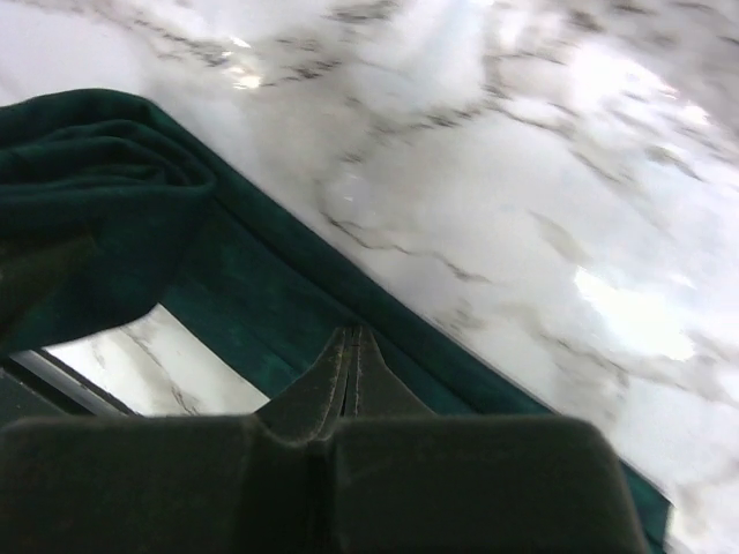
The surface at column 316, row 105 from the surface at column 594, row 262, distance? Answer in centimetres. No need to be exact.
About 9 centimetres.
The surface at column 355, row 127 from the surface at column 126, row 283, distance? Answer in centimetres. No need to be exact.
About 8 centimetres.
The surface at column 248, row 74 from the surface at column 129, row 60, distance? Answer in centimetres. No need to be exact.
About 4 centimetres.
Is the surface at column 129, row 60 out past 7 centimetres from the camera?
Yes.
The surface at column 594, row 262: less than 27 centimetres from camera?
Yes.
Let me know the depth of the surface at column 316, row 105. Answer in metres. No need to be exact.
About 0.13 metres.
